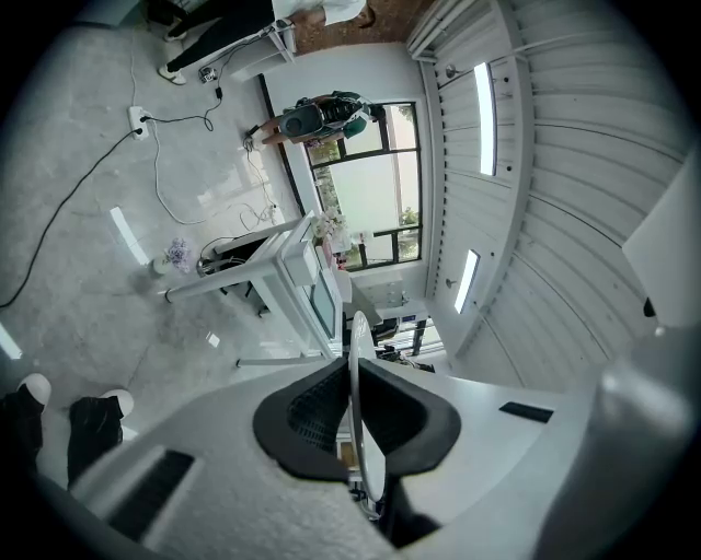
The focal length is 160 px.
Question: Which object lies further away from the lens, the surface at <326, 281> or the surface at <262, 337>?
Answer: the surface at <262, 337>

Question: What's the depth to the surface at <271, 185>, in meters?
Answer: 2.05 m

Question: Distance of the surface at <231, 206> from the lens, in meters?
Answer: 1.25 m

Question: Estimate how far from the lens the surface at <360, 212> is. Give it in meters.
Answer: 3.49 m

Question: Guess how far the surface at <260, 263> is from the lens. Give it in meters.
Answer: 0.55 m

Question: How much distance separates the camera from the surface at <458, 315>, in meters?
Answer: 3.21 m

